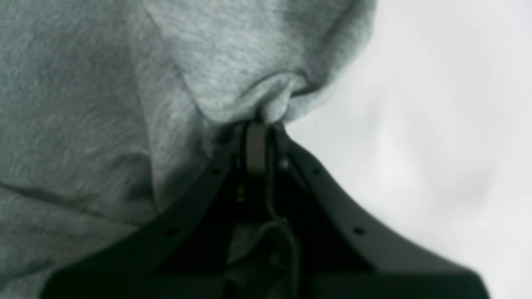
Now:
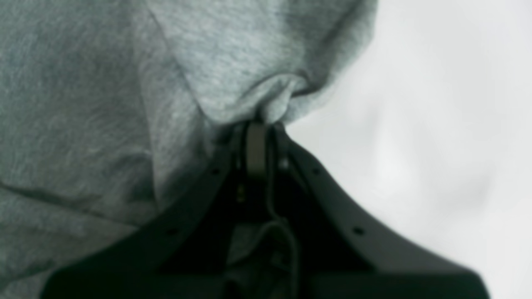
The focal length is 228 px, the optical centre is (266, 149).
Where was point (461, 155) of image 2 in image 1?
[465, 151]
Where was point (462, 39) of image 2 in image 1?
[468, 32]
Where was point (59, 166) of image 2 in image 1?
[57, 163]
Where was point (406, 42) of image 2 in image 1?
[411, 35]
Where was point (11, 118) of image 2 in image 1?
[7, 114]
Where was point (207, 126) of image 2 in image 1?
[206, 126]
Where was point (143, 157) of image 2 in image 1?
[140, 156]
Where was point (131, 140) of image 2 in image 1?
[129, 137]
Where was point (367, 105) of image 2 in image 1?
[370, 100]
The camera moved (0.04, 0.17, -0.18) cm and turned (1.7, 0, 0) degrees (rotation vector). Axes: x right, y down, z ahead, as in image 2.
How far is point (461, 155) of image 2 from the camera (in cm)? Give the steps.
Match in image 1: (465, 151)
Lens distortion: small
With the camera's turn undone = (465, 151) rotated by (-1.7, 0, 0) degrees = (465, 158)
Shift in x = 465 - 461 = 4 px, too small to triangulate
Estimated depth ≈ 12.2 cm
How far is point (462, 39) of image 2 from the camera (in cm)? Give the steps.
Match in image 1: (468, 32)
Lens distortion: small
With the camera's turn undone = (468, 32) rotated by (-1.7, 0, 0) degrees = (465, 40)
Shift in x = 465 - 462 = 3 px, too small to triangulate
Estimated depth ≈ 12.2 cm
